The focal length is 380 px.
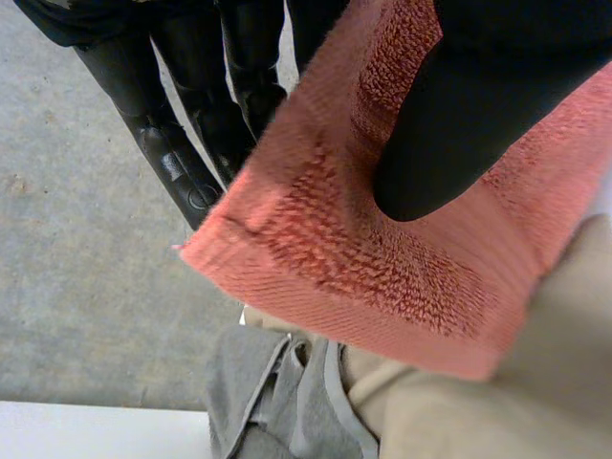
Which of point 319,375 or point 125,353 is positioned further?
point 125,353

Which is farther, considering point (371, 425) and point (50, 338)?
point (50, 338)

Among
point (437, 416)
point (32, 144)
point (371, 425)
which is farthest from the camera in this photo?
point (32, 144)

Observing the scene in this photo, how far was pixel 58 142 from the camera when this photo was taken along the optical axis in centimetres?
57.1

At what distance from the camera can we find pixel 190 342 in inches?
27.79

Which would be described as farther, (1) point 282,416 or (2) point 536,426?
(1) point 282,416

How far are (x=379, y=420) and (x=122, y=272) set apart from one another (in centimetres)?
49.9

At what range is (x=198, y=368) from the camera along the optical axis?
0.718m

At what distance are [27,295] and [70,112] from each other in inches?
11.38

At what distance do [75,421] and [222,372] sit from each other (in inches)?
11.55

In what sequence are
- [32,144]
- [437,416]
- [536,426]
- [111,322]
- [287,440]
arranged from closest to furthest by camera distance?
[536,426] → [437,416] → [287,440] → [32,144] → [111,322]

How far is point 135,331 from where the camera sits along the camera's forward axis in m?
0.655

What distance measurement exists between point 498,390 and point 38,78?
0.691 metres

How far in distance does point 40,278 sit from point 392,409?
0.560m

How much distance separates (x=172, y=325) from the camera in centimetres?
68.6

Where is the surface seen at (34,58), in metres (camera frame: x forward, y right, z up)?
(0.545, -0.398, 0.255)

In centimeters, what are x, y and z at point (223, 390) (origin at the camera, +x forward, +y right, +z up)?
(46.7, -10.5, -19.8)

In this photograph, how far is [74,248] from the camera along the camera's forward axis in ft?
1.954

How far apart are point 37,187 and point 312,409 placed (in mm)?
522

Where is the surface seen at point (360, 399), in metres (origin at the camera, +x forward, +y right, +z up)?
(0.328, 0.047, -0.146)

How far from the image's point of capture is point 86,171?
0.593m

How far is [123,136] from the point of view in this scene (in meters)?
0.614

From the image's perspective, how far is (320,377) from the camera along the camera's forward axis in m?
0.344
